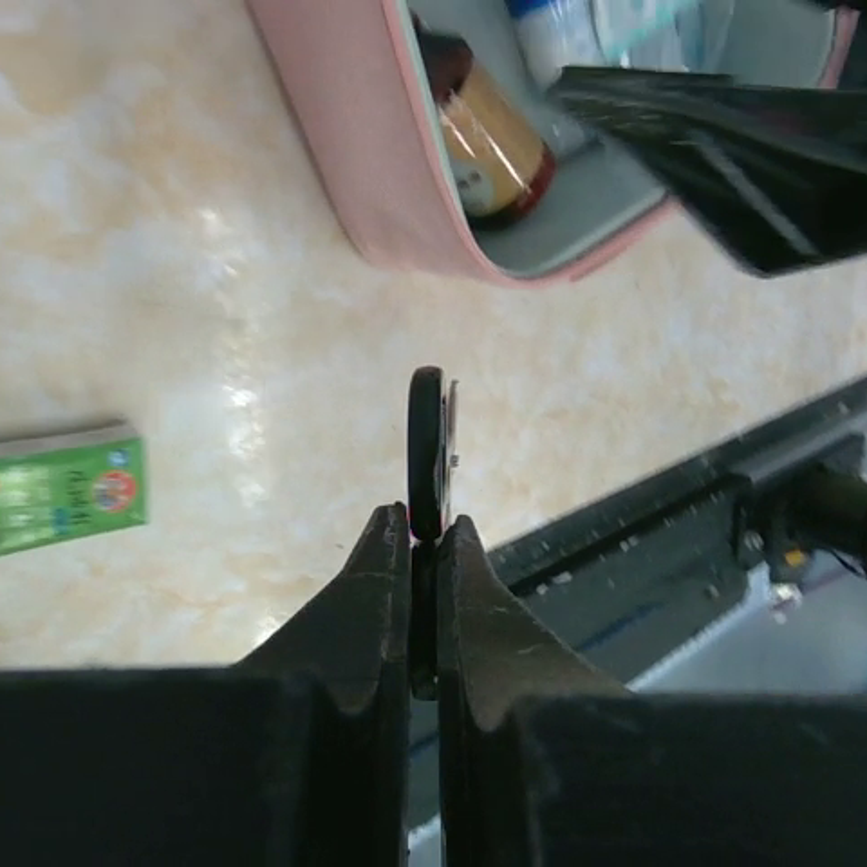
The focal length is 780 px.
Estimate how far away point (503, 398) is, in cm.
40.7
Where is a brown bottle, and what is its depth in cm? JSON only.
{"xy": [497, 152], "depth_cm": 29.6}
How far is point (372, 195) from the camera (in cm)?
28.0
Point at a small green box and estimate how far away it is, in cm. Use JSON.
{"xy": [51, 488], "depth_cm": 25.8}
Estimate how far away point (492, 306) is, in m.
0.39
